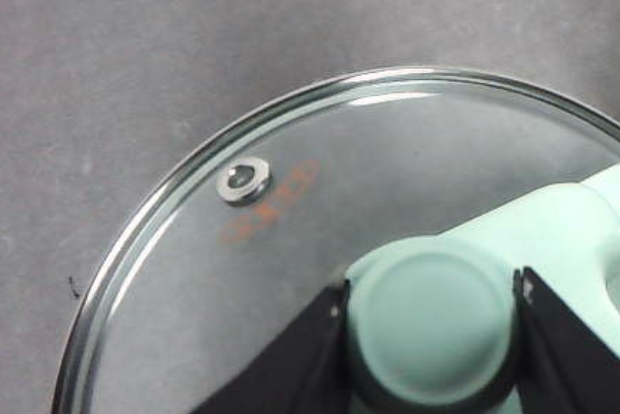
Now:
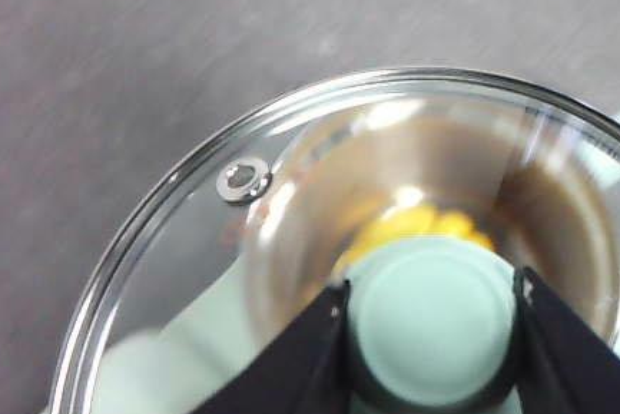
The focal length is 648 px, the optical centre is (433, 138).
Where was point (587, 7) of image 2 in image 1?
out of view
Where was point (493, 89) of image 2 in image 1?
moved
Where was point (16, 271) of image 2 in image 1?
hidden
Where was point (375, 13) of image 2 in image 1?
out of view
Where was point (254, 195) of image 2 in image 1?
moved
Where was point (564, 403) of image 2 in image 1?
on the gripper
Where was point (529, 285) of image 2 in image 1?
on the gripper
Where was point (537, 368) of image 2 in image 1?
on the gripper
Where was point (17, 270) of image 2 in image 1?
hidden
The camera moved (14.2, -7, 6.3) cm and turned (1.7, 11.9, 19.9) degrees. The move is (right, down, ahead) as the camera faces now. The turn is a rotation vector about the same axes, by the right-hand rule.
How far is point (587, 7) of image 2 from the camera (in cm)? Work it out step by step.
Same point in image 1: out of view, so can't triangulate
Estimated depth ≈ 51.2 cm
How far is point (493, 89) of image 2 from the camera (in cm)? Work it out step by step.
Same point in image 1: it moved, so can't triangulate
Estimated depth ≈ 18.5 cm
